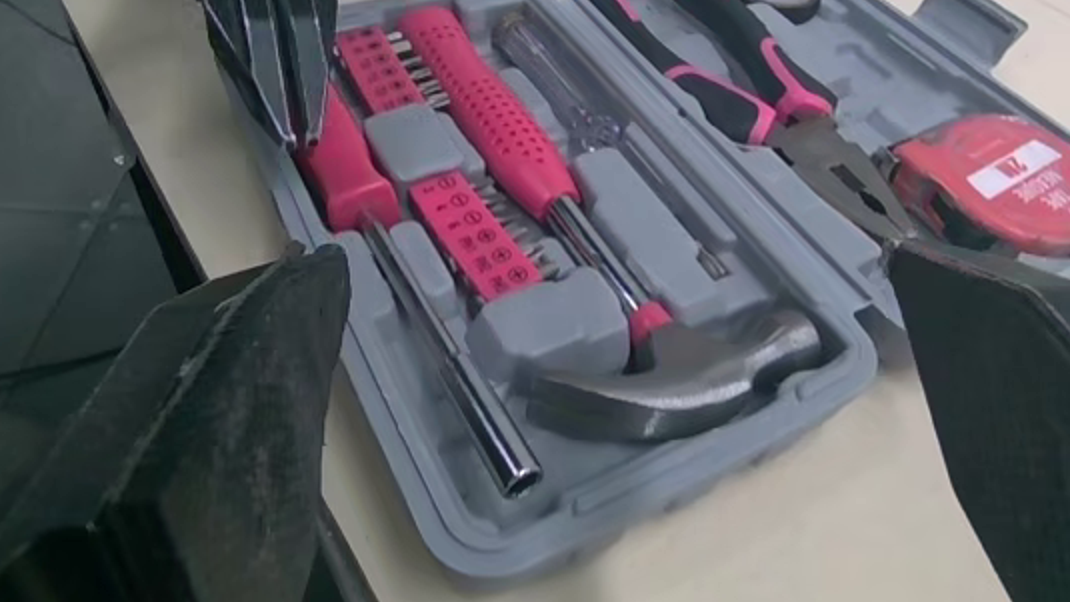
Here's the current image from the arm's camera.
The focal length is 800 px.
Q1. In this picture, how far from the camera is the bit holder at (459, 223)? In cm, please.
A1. It's 21.8 cm away.

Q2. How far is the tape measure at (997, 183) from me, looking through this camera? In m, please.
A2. I'd say 0.240 m.

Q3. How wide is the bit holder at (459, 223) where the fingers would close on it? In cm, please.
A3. Roughly 1.8 cm.

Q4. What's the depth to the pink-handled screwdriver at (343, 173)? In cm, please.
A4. The pink-handled screwdriver at (343, 173) sits about 21.8 cm away.

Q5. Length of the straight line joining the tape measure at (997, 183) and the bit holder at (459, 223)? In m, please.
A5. I'd say 0.163 m.

